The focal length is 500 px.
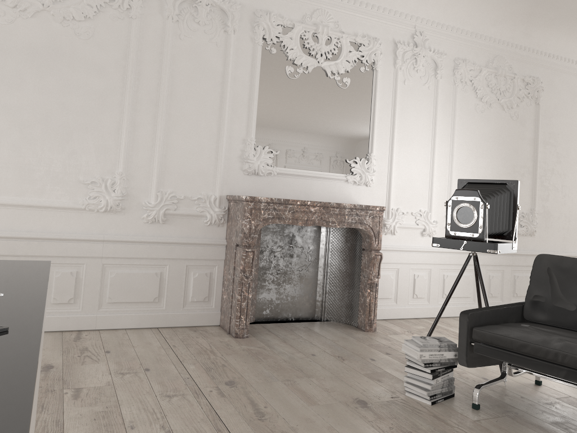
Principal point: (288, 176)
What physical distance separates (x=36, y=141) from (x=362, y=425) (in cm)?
330

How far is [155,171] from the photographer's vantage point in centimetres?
450

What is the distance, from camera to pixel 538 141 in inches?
258

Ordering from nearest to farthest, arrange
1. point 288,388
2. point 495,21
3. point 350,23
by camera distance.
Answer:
1. point 288,388
2. point 350,23
3. point 495,21

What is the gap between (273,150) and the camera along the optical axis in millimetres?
5014

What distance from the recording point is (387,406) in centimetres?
305

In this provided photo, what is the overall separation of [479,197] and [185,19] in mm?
3043

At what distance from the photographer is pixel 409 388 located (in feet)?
10.7

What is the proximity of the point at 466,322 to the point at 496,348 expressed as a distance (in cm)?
23

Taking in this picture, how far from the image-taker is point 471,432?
9.11ft

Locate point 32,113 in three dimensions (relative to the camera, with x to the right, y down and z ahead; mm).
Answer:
(-2112, -525, 4116)

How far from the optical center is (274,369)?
3.60 meters

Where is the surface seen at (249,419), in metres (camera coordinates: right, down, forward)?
(-0.21, 1.33, 2.73)

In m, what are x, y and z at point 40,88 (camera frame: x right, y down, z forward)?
(-2.06, -0.73, 4.15)

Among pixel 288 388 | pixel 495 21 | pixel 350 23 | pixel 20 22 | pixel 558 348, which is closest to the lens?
pixel 558 348

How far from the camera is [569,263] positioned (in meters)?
3.50

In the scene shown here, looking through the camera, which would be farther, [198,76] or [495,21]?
[495,21]

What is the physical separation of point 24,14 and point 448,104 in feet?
14.8

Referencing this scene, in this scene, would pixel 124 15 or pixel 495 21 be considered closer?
pixel 124 15

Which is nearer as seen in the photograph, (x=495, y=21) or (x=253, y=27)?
(x=253, y=27)

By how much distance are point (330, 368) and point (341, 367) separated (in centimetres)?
10

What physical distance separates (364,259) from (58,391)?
3001mm

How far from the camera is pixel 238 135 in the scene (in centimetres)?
486
